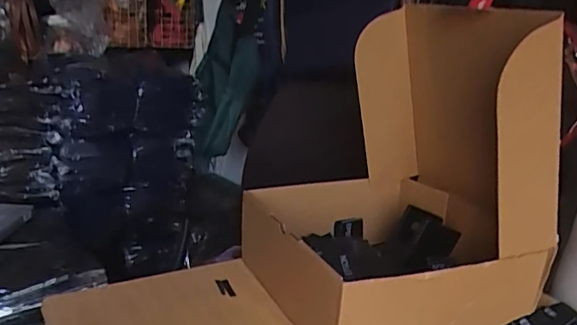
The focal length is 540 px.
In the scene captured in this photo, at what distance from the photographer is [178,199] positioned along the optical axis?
1555mm

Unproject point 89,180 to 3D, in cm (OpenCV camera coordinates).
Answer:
(-52.1, 4.8, 138.3)

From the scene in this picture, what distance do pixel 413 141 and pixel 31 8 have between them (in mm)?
1383

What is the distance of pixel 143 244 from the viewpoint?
5.123 feet

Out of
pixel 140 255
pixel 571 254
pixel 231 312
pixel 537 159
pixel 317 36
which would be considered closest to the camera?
pixel 537 159

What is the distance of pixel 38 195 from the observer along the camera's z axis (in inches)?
51.20

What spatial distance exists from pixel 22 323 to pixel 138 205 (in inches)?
23.63

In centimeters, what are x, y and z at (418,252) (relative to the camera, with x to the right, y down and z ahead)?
(16.1, 11.2, 67.6)

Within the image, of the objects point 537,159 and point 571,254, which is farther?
point 571,254

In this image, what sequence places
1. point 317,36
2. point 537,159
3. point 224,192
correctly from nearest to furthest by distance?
point 537,159 → point 317,36 → point 224,192

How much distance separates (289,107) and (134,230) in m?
0.574

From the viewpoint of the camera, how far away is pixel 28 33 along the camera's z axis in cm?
178.4

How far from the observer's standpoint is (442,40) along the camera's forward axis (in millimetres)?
703

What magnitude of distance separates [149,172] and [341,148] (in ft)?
1.922

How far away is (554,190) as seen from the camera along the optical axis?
57.6cm

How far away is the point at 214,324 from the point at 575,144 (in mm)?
559

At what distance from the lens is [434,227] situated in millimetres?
672

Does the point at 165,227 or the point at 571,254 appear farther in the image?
the point at 165,227

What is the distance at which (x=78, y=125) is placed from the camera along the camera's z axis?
132.5 centimetres

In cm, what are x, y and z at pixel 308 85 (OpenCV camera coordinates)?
(4.8, -19.0, 135.0)

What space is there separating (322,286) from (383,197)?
308 millimetres

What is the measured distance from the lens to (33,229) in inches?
44.01

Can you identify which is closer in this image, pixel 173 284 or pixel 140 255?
pixel 173 284
